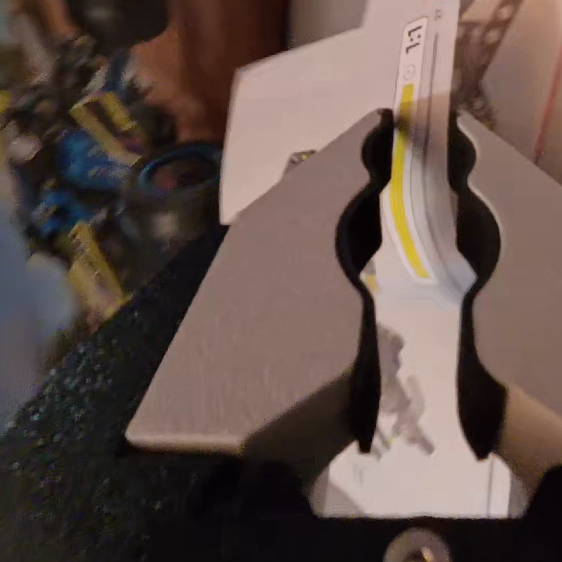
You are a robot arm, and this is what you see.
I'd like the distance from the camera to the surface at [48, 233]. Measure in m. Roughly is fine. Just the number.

0.22

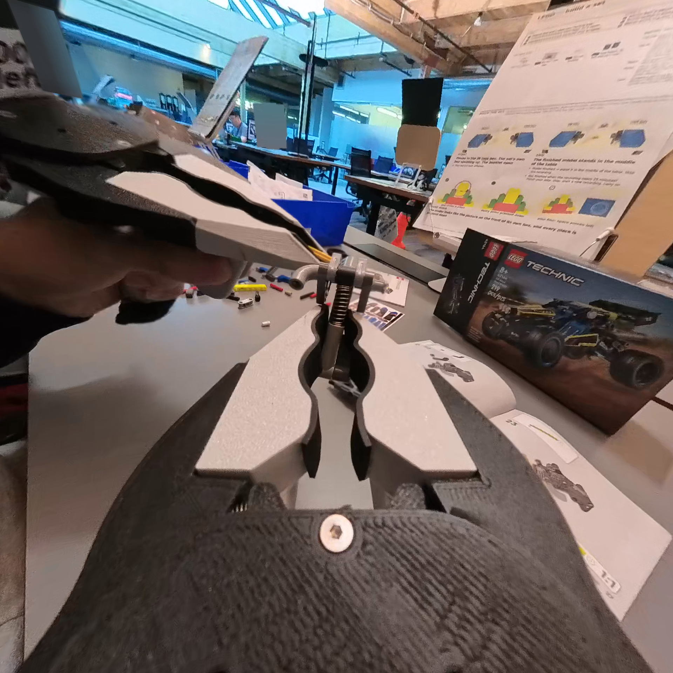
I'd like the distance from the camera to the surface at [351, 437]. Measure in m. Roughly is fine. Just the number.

0.22

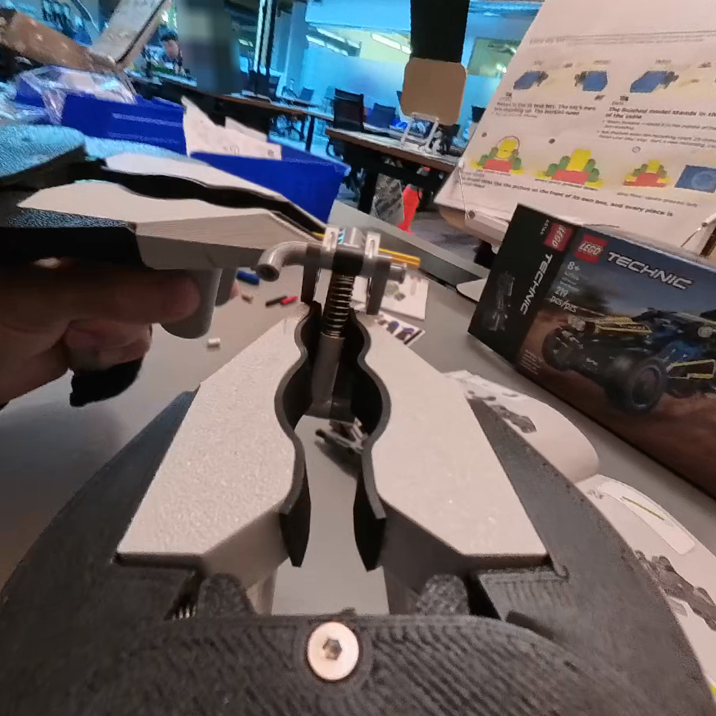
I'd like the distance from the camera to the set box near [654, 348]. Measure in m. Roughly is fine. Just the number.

0.34

